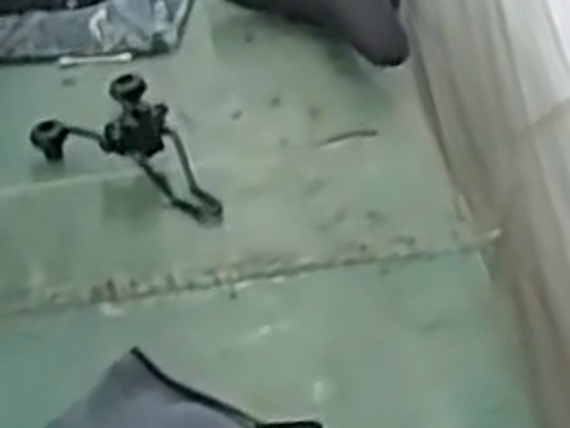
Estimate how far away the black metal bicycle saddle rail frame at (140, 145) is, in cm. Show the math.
Endpoints: (119, 75), (203, 221)
True size: about 14.9 cm
Apparent size = sqrt((203 - 119)^2 + (221 - 75)^2) = 168 px
Focal length: about 1290 px
Distance = focal length * true size / apparent size = 1290 * 14.9 / 168 = 114.4 cm
